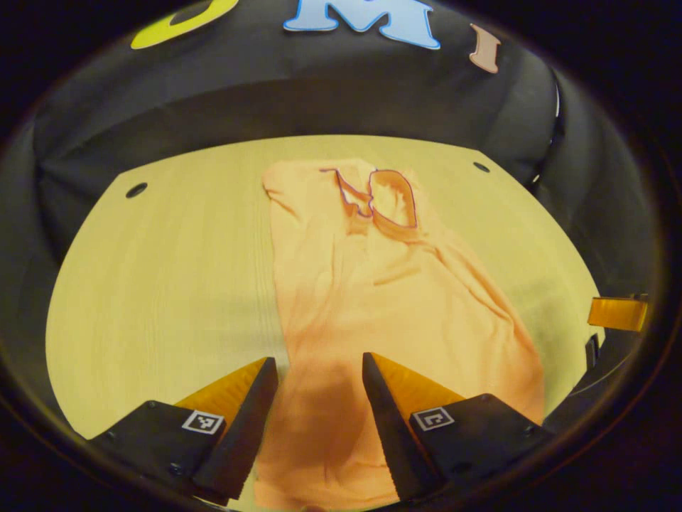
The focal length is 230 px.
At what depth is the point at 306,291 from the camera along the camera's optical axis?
227 millimetres

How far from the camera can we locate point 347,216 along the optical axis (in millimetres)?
303

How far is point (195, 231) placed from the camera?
26.4 cm

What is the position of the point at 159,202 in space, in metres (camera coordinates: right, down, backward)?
(-0.317, -0.113, -0.296)

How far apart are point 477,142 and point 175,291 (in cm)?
89.8

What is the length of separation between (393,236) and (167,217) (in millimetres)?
341

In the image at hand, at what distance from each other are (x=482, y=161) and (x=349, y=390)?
0.774m

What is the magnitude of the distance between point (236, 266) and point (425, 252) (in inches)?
9.12

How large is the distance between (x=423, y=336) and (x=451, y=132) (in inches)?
26.51

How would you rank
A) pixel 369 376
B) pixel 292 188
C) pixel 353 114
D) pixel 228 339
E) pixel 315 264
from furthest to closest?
1. pixel 353 114
2. pixel 292 188
3. pixel 315 264
4. pixel 228 339
5. pixel 369 376

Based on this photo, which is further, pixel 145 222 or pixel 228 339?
pixel 145 222

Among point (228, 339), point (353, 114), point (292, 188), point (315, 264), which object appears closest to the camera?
point (228, 339)

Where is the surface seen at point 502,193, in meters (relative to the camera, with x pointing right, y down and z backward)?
(0.412, -0.180, -0.444)

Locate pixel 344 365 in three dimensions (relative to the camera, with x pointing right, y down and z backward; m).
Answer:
(0.006, 0.111, -0.182)

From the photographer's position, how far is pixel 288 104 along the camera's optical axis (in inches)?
16.92

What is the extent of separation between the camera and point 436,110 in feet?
1.528

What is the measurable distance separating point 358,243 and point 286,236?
0.291 feet

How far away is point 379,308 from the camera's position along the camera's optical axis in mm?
223

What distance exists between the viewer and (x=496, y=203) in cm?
40.1

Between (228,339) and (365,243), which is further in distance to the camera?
(365,243)

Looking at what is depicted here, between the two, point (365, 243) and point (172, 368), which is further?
point (365, 243)

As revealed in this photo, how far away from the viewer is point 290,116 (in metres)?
0.457

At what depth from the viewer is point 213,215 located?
0.940 feet
